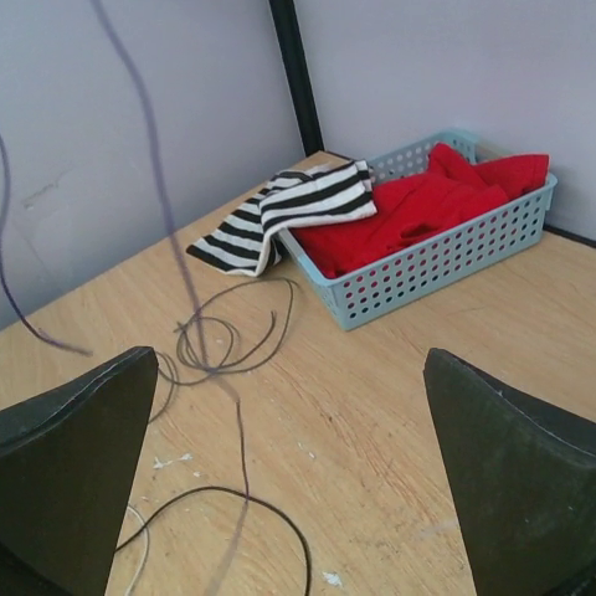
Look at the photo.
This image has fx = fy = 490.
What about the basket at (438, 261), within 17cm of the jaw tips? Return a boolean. False
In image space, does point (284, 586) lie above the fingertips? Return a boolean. False
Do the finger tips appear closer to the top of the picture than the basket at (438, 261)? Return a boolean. False
